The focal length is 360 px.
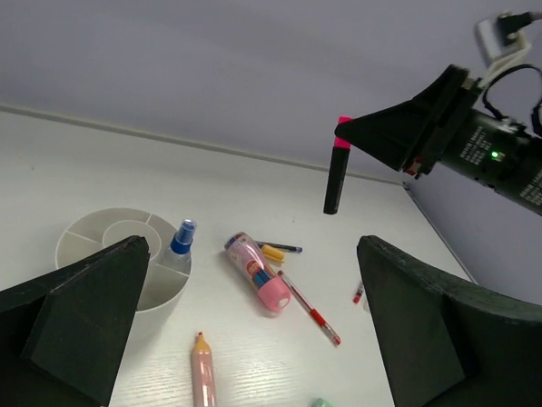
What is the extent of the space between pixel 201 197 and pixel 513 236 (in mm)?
721

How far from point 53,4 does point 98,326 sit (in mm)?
642

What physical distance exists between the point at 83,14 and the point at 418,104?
558mm

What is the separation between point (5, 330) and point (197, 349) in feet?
1.321

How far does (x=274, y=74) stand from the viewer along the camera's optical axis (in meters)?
0.740

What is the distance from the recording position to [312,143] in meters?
0.900

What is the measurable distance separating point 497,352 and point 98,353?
10.6 centimetres

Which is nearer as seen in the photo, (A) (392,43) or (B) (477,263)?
(A) (392,43)

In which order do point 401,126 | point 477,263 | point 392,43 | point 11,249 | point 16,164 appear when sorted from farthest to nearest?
point 477,263 → point 392,43 → point 16,164 → point 11,249 → point 401,126

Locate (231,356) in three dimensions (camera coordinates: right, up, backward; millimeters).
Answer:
(-52, -200, -462)

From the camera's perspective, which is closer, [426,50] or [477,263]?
[426,50]

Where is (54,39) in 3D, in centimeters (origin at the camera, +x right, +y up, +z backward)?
(-36.7, 27.7, -58.9)

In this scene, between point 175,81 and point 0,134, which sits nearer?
point 0,134

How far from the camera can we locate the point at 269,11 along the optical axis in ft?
2.131

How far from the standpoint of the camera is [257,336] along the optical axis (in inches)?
19.63

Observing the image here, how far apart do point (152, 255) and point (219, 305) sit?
0.531ft

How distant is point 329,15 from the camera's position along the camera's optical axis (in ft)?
2.242

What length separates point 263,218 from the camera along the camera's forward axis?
0.687 m

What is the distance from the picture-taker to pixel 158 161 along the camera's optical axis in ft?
2.227

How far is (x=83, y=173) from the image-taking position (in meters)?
0.579

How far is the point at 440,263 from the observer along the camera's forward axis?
0.838m

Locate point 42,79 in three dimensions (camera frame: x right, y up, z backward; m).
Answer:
(-0.413, 0.224, -0.628)

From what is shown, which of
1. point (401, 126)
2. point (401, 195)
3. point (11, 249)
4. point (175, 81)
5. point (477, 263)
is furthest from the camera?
point (401, 195)
